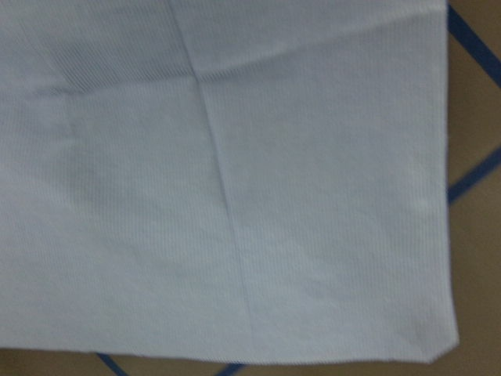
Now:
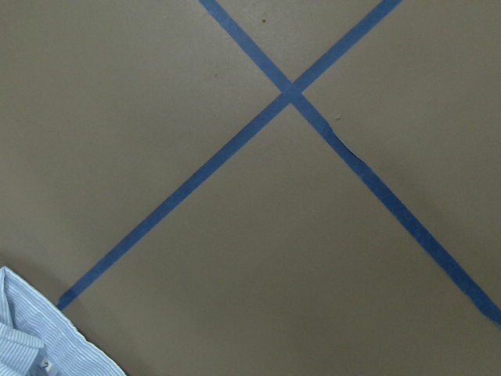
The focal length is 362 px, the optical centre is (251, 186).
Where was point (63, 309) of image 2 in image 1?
out of view
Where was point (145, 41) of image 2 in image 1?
out of view
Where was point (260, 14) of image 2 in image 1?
out of view
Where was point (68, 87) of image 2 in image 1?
out of view
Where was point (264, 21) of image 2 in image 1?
out of view
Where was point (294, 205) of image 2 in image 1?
out of view
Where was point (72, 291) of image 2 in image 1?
out of view
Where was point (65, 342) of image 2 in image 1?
out of view
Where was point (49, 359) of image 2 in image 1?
out of view
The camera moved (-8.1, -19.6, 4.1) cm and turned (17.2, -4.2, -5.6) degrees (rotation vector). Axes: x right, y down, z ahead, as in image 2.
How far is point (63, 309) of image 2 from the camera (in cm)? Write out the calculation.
Same point in image 1: out of view, so can't triangulate
Depth by eye ≈ 29.9 cm
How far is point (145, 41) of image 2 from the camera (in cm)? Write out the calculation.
Same point in image 1: out of view, so can't triangulate
Depth by eye ≈ 29.9 cm
